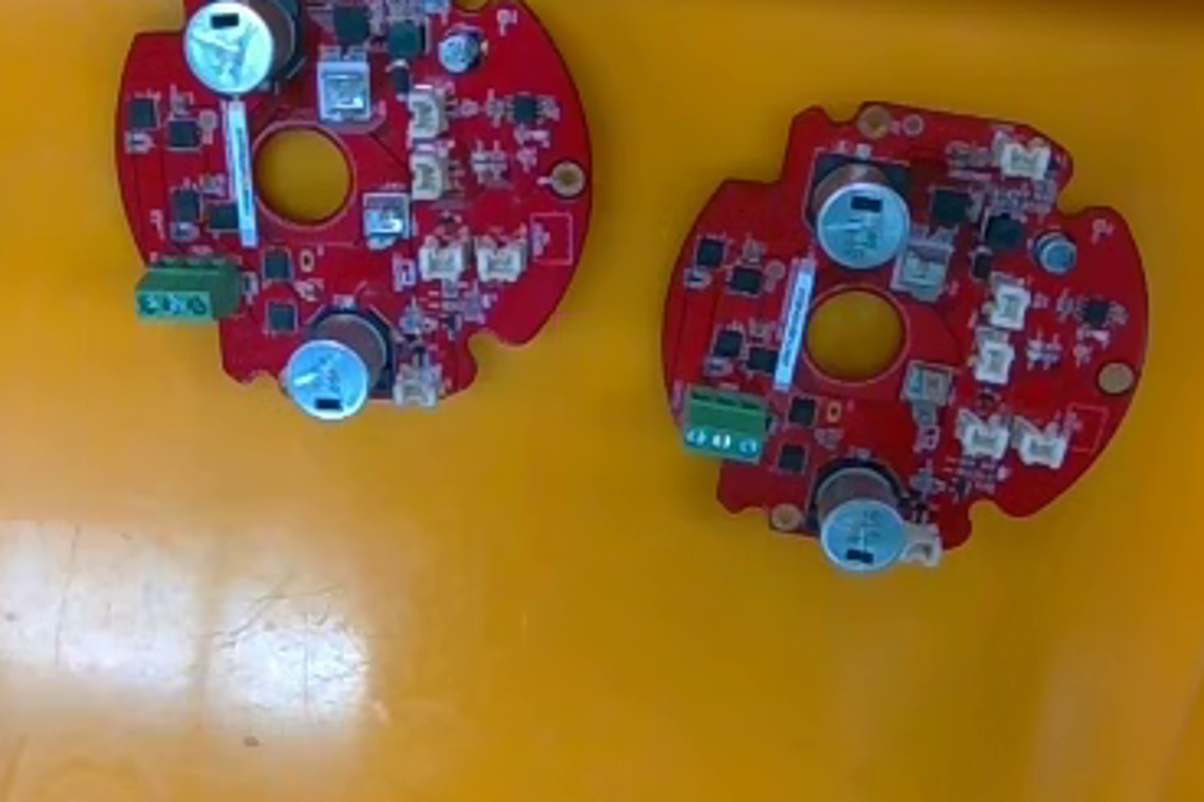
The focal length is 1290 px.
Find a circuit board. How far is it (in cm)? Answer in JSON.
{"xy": [1022, 345], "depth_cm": 24.8}
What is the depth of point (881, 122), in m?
0.24
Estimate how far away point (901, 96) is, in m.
0.24
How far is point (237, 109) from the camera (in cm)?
24.0
